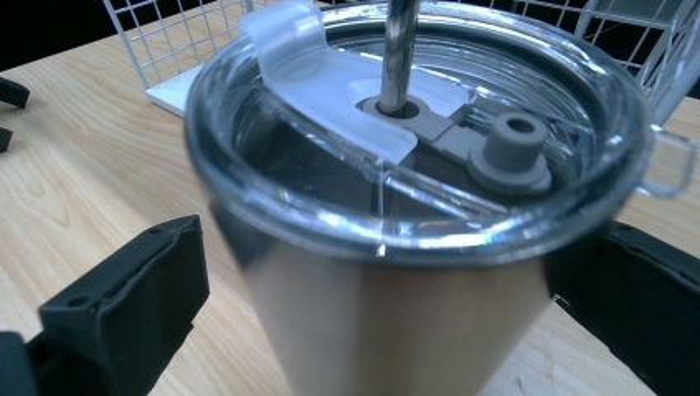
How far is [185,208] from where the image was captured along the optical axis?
27.1cm

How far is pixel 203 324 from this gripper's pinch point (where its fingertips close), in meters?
0.150

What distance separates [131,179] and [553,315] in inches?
12.78

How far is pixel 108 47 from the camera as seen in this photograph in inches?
18.85

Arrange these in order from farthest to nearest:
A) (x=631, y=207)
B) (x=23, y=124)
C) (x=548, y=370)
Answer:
(x=23, y=124) > (x=631, y=207) > (x=548, y=370)

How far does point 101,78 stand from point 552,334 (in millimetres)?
510

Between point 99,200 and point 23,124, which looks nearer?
point 99,200

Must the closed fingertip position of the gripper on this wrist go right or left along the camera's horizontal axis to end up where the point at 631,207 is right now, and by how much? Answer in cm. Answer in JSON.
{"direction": "right", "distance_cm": 20.1}

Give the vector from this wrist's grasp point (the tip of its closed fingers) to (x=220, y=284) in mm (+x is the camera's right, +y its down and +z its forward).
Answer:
(-90, 48, 113)

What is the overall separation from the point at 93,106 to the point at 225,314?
0.309 m

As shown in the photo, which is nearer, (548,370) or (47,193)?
(548,370)

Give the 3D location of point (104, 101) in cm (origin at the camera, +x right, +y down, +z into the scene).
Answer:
(-26.5, -10.4, 38.6)

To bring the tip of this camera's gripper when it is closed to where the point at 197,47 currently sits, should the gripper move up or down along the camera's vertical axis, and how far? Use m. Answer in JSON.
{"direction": "up", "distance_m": 0.201}

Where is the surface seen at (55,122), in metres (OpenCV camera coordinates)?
(-0.297, -0.076, 0.360)

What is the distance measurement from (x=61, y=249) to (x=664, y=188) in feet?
1.457

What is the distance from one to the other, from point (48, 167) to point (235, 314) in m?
0.239

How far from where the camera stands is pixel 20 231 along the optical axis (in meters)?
0.261

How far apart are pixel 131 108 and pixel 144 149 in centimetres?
8.2

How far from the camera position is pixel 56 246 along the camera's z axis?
0.250 m

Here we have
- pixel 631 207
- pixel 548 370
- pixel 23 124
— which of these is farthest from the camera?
pixel 23 124

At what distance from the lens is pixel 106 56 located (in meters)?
0.459

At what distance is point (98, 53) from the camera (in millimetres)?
464

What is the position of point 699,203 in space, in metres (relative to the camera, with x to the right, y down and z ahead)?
(0.261, 0.005, 0.267)

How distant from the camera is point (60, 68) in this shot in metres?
0.439

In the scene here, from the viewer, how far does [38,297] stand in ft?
0.734

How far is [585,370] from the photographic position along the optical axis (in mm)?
187
